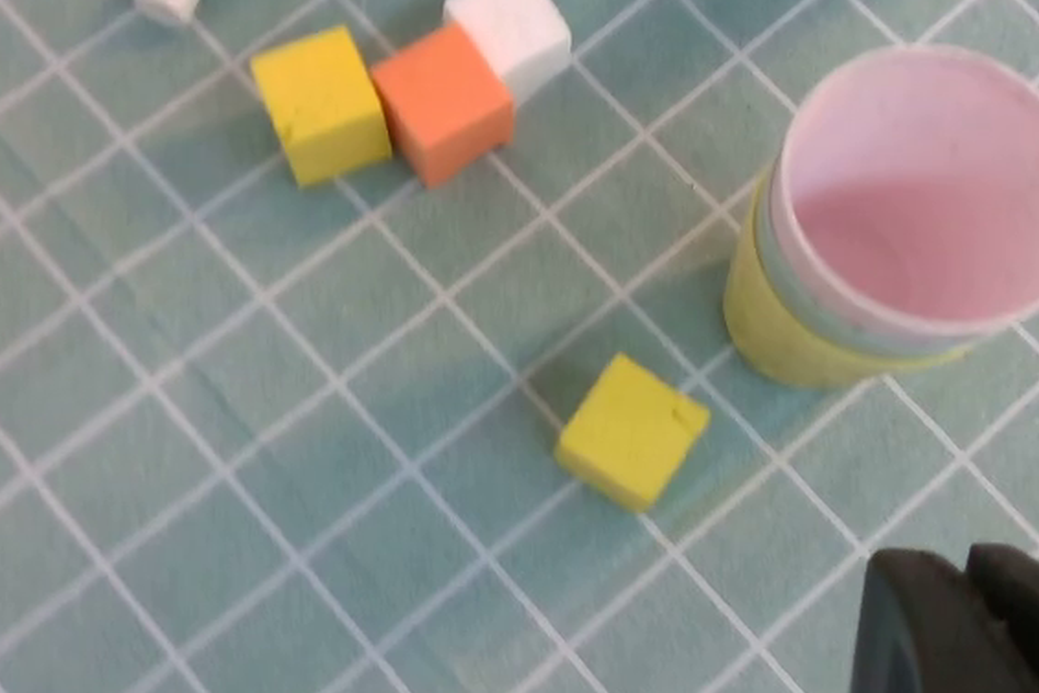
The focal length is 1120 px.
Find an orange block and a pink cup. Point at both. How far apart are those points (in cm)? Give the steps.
Orange block: pixel (449, 107), depth ≈ 36.5 cm
Pink cup: pixel (931, 217), depth ≈ 33.9 cm
Gap in the image plane ≈ 15.2 cm
Depth gap = 36.5 - 33.9 = 2.6 cm
Distance = √(gap in the image plane² + depth gap²) = √(15.2² + 2.6²) = 15.4 cm
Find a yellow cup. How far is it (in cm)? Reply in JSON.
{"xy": [771, 337], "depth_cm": 33.4}
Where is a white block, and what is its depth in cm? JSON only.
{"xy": [506, 10], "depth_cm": 38.2}
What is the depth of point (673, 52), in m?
0.413
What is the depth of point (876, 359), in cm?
29.8
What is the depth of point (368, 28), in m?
0.411
